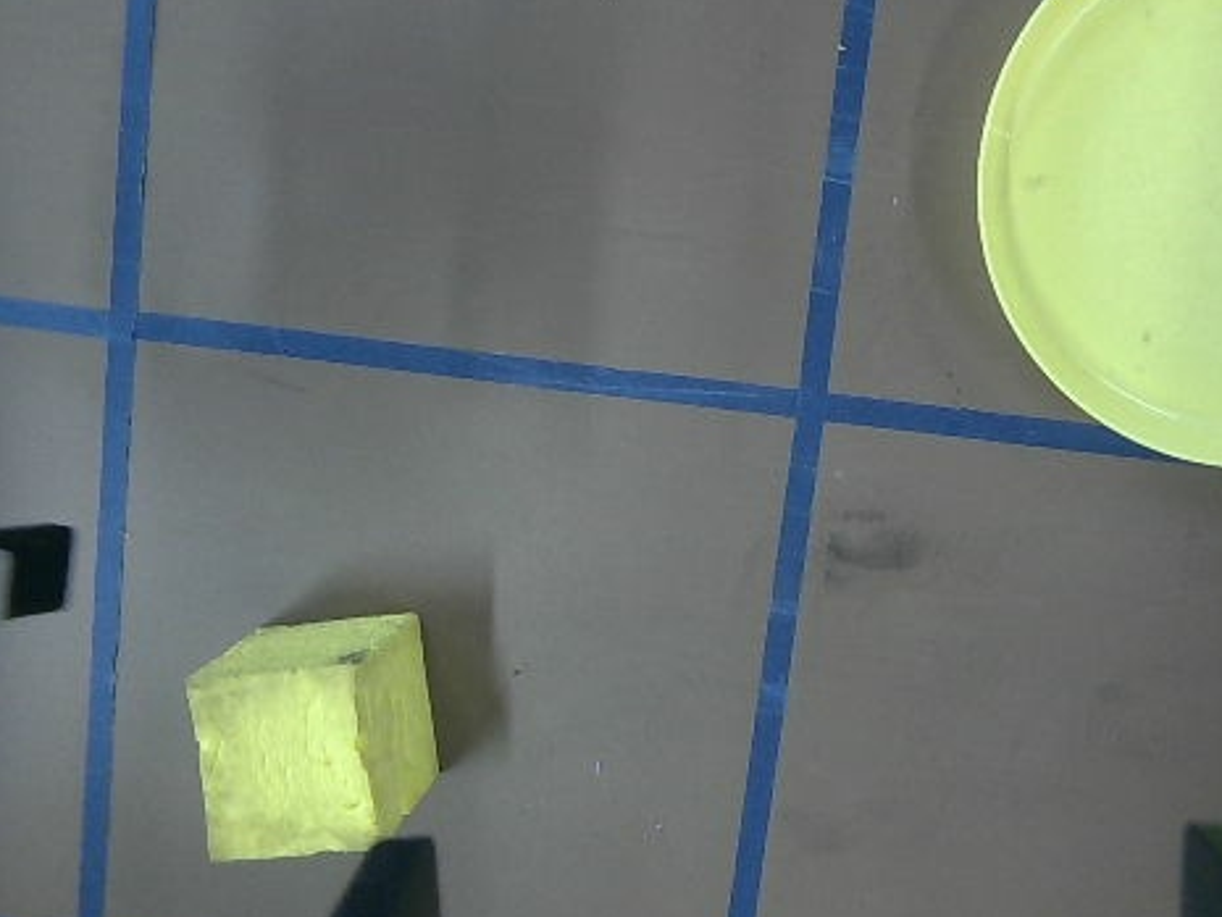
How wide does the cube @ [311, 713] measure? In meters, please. ~0.078 meters
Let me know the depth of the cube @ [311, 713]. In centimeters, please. ~38.2 centimeters
